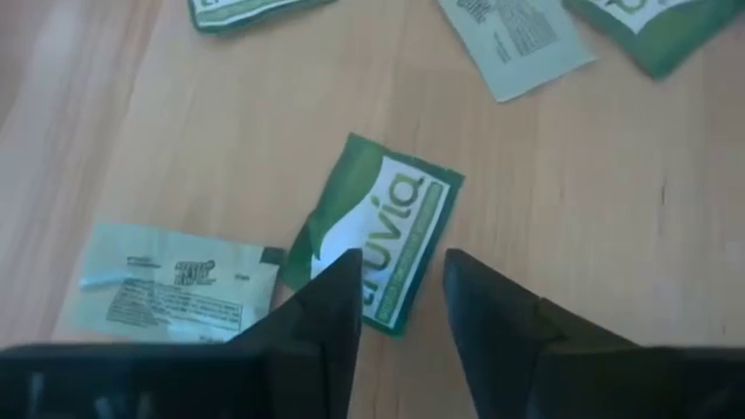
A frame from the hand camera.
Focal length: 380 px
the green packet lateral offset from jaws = 11 millimeters to the left.
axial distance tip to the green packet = 8 millimeters.
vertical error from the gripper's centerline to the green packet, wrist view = 9 millimeters up.
